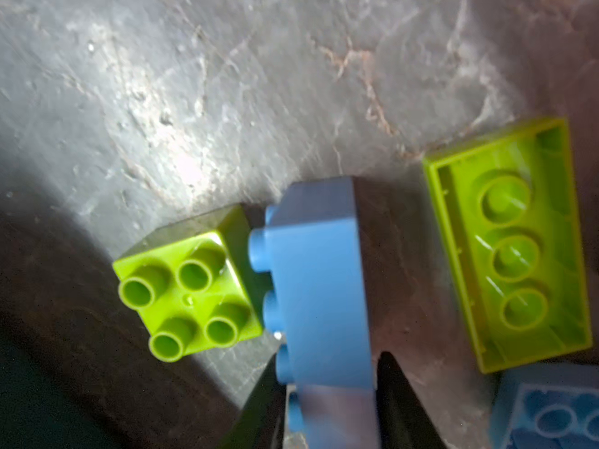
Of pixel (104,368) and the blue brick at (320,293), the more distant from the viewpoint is pixel (104,368).
